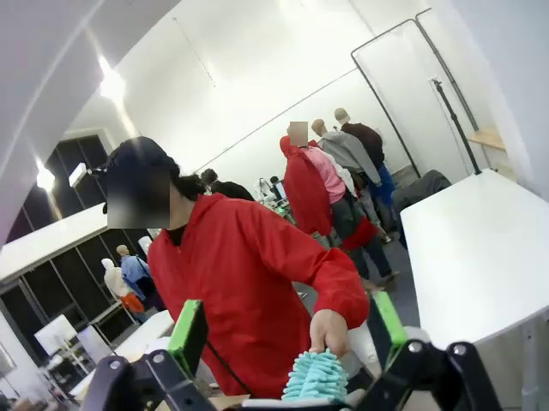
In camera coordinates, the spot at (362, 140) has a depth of 344.3 centimeters.
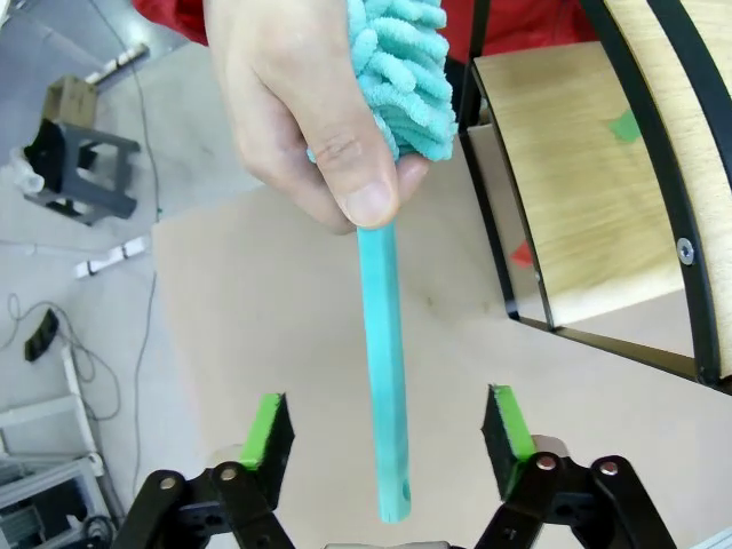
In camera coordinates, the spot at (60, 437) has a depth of 150.7 centimeters.
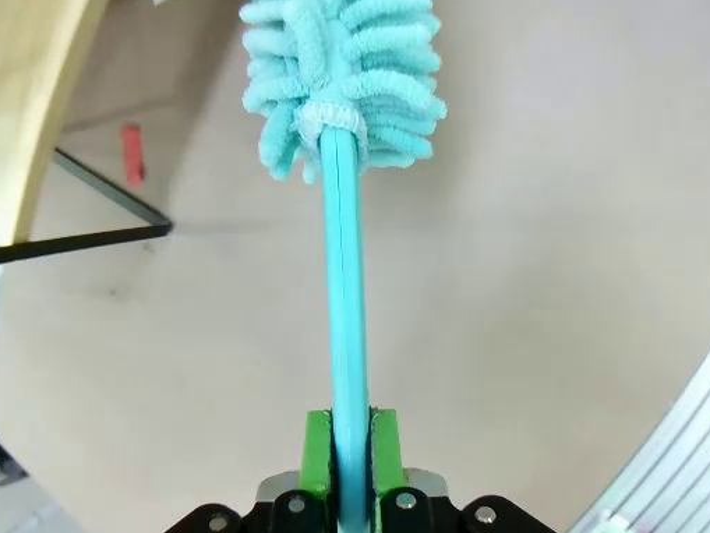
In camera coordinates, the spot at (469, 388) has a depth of 34.0 centimeters.
